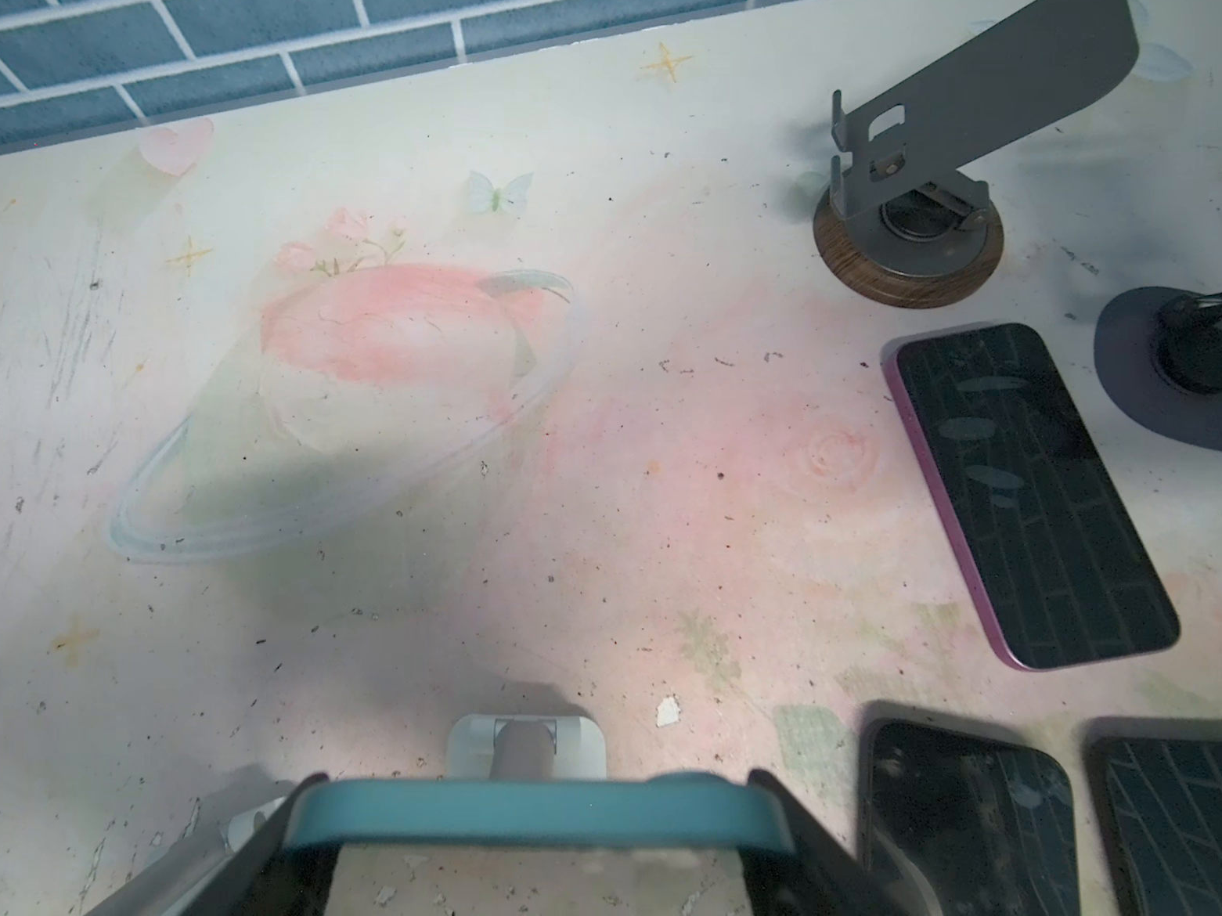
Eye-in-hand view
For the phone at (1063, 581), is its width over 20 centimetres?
no
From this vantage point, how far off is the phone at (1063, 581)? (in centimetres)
22.4 centimetres
